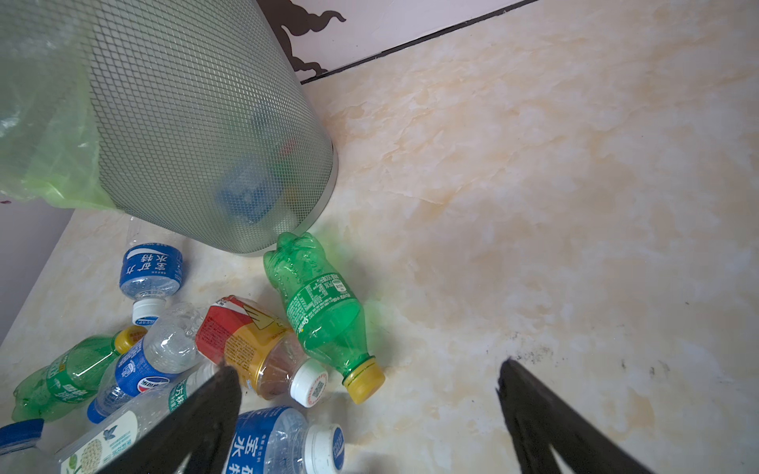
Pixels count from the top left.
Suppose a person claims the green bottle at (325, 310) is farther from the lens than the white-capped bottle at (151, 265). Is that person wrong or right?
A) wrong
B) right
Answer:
A) wrong
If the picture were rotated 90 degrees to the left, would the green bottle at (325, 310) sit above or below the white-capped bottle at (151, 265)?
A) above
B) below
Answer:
A) above
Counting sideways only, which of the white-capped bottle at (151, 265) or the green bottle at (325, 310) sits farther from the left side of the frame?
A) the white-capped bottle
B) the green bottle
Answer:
B) the green bottle
